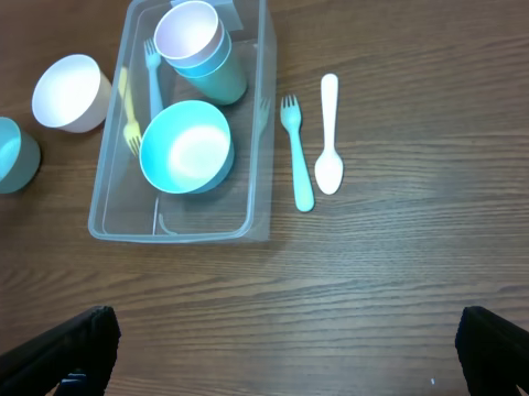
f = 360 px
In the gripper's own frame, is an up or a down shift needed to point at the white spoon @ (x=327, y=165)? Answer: down
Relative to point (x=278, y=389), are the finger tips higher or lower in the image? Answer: higher
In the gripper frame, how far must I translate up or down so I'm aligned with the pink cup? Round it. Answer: 7 cm up
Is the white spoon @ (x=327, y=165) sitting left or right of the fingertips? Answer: right
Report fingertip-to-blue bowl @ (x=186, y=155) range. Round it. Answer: 40 cm
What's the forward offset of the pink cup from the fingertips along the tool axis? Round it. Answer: 36 cm
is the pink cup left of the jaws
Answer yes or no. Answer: yes
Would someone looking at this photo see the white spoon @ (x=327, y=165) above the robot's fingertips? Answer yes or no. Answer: yes
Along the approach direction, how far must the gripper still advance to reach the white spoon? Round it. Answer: 33 cm
